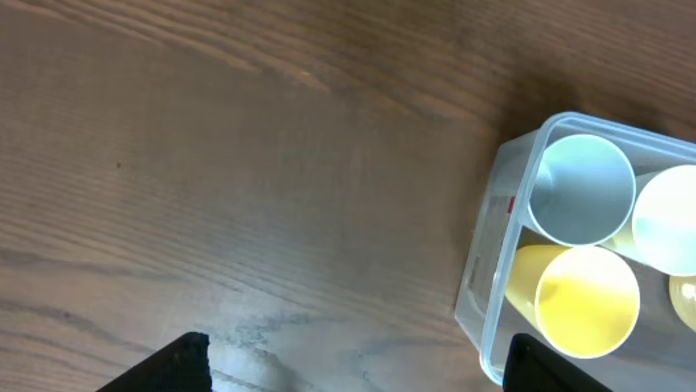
<question>Depth estimate for the point at (394, 223), please. Use inches.</question>
<answer>14.6 inches</answer>
<question>Next, the distance between the point at (394, 223) and the point at (224, 116). Use inches.</question>
<answer>6.6 inches</answer>
<question>From the point at (2, 106), how far is the point at (142, 75)? Use inches.</question>
<answer>4.4 inches</answer>
<question>Estimate the camera's range to the point at (2, 106). Use inches.</question>
<answer>13.6 inches</answer>
<question>what is distance of the point at (672, 306) to the camera
Use inches.</question>
<answer>15.3 inches</answer>
<question>Guess how far the point at (320, 223) is from the lens. Use inches.</question>
<answer>14.4 inches</answer>
